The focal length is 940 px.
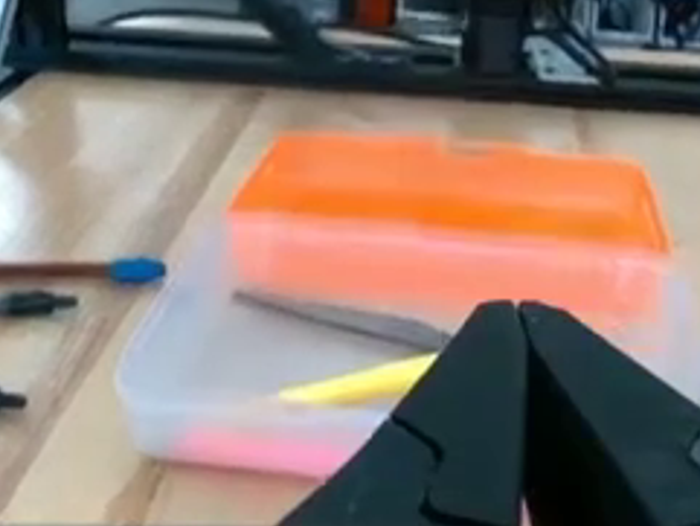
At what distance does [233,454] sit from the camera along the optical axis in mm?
338

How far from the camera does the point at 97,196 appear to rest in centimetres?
53.5

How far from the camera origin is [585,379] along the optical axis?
0.270 feet

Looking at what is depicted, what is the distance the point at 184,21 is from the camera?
2.621 ft

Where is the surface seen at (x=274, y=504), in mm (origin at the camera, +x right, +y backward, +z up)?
(-25, -329, -81)

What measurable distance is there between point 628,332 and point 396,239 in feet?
0.367

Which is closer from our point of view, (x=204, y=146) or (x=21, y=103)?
(x=204, y=146)

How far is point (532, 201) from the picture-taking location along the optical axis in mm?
498

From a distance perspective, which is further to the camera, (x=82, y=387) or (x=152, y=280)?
(x=152, y=280)

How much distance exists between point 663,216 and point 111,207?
31.1 cm

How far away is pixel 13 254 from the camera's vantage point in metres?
0.477

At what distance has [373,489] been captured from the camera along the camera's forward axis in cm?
6.5

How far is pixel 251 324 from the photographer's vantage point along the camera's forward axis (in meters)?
0.424

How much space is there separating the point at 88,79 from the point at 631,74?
419mm

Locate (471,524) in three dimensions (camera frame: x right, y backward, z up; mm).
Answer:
(8, -60, -16)

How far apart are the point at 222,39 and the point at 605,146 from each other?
31.8cm

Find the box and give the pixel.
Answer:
(448, 216)

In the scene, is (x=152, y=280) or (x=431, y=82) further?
(x=431, y=82)
